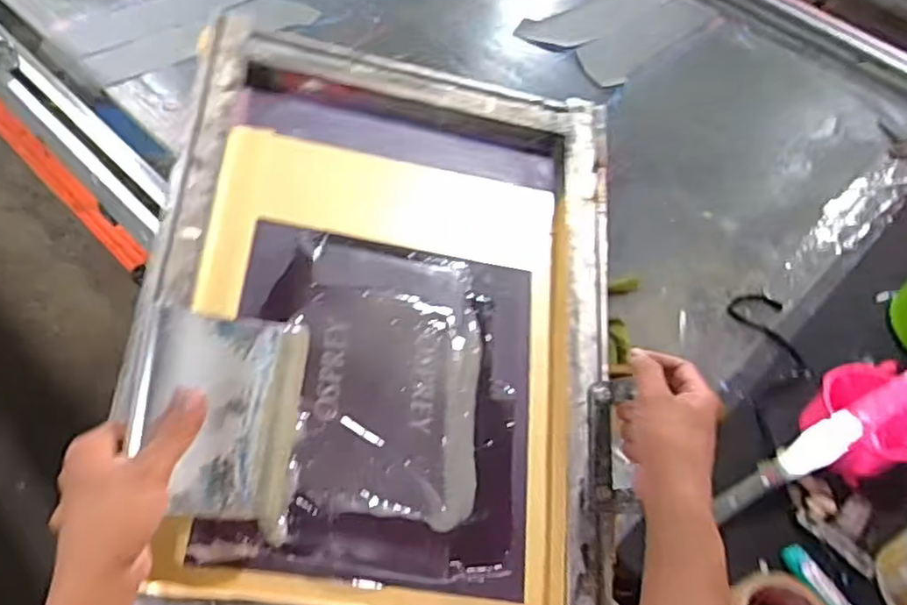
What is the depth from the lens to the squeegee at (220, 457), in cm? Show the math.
Edges: (300, 322), (274, 546)
Actual size parallel to the image plane ~ 15.7 cm
Size in pixels = sqrt((300 - 274)**2 + (546 - 322)**2) = 226 px
Focal length ~ 670 px
Depth = focal length * actual size / size in pixels = 670 * 15.7 / 226 = 46.5 cm
